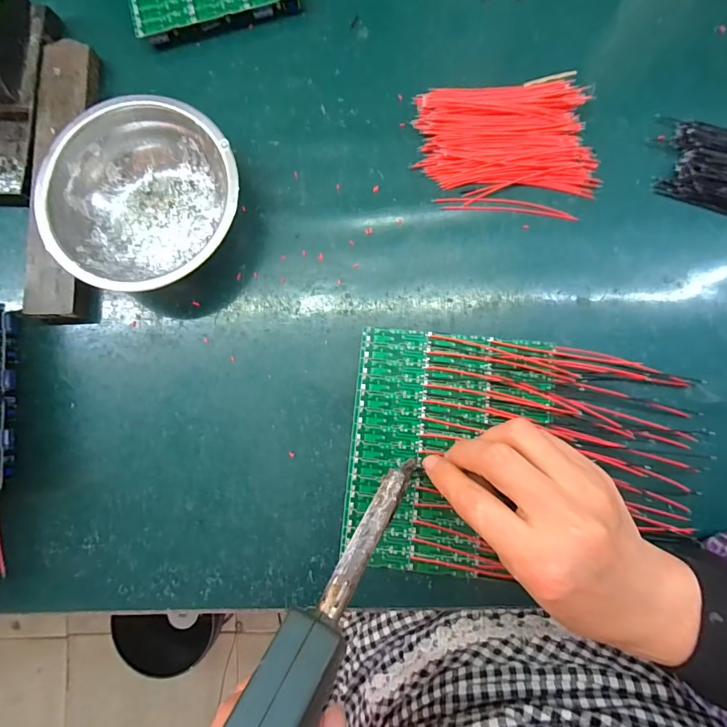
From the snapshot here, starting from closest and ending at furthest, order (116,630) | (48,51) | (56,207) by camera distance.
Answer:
(56,207)
(48,51)
(116,630)

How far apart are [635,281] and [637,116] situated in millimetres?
120

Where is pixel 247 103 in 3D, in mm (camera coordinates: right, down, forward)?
(-87, -195, 312)

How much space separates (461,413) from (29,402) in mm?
301

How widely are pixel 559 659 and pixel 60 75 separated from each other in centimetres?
54.0

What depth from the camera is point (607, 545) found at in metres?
0.193

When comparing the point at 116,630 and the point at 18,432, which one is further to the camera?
the point at 116,630

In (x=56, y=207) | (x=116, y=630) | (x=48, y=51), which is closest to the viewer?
(x=56, y=207)

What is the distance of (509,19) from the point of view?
0.309m

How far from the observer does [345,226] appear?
0.299 metres

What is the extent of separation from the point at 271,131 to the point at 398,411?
0.745ft

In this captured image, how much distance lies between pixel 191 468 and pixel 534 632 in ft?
0.893

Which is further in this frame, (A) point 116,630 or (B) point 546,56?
(A) point 116,630

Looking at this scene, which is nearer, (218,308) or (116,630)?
(218,308)

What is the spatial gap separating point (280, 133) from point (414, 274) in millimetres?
147

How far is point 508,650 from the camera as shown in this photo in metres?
0.293

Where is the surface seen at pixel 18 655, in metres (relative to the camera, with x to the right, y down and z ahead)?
(-0.750, 0.635, 0.906)

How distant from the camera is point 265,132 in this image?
31.0 cm

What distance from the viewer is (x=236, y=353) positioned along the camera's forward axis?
291 millimetres

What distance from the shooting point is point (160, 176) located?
30.7 centimetres

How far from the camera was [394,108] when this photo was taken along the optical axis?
1.003ft

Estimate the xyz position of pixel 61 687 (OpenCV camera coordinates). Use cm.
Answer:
(-65.1, 69.8, 89.8)

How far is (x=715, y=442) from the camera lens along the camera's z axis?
0.270 meters
